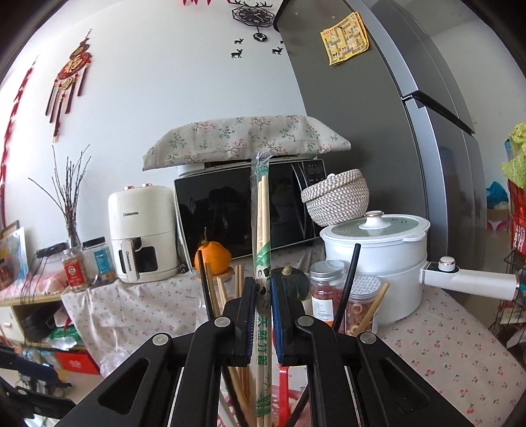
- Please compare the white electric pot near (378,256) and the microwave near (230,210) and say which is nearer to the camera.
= white electric pot
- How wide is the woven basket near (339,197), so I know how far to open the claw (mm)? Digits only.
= 109
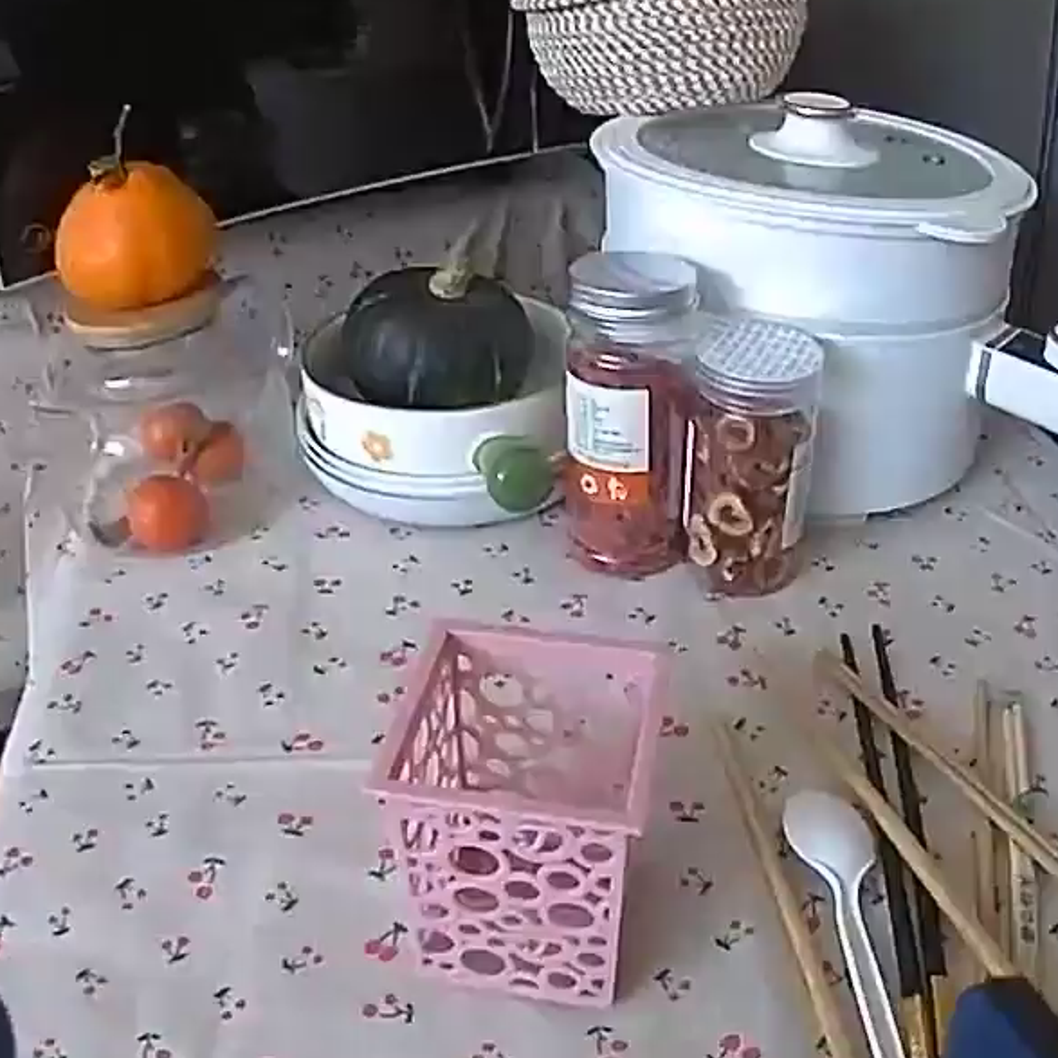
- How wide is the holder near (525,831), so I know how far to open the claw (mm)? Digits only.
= 73
